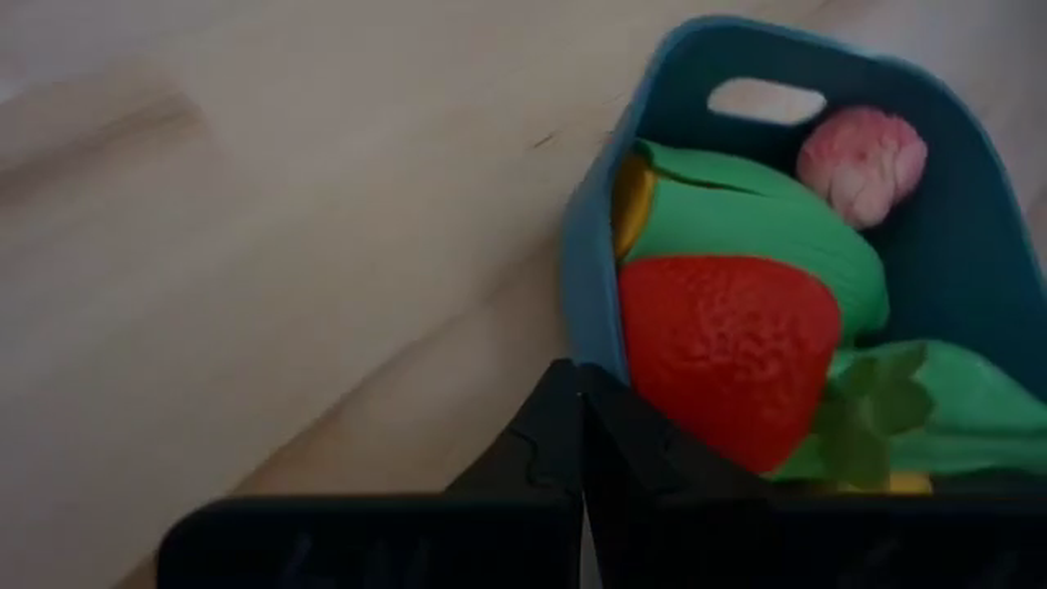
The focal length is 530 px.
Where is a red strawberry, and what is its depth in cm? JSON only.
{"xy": [728, 316], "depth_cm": 10.4}
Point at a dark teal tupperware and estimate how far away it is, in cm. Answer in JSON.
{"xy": [951, 242], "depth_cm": 14.1}
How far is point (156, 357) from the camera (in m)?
0.11
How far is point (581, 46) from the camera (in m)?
0.18
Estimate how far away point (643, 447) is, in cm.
6.9
